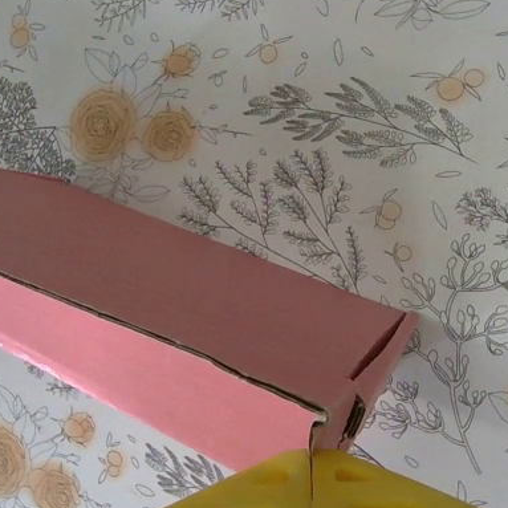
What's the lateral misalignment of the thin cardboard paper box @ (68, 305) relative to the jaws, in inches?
Around 2.1 in left.
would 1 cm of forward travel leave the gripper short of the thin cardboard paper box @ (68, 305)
yes
